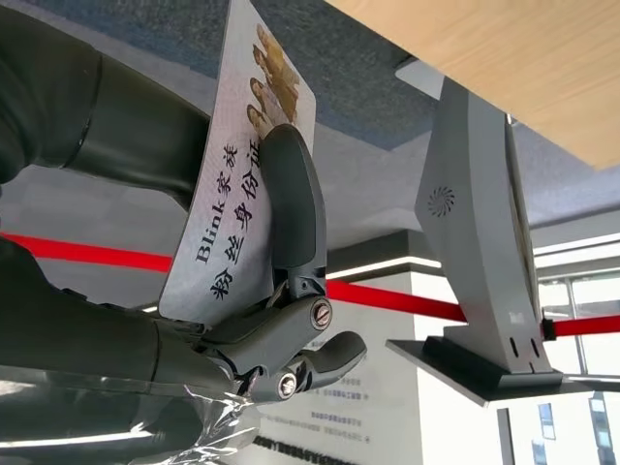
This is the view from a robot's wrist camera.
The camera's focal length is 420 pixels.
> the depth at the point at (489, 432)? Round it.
approx. 11 ft
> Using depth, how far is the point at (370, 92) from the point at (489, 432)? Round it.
approx. 10 ft
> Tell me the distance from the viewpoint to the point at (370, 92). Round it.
approx. 5 ft
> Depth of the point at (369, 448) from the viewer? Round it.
approx. 10 ft
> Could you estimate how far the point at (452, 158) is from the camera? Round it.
approx. 4 ft
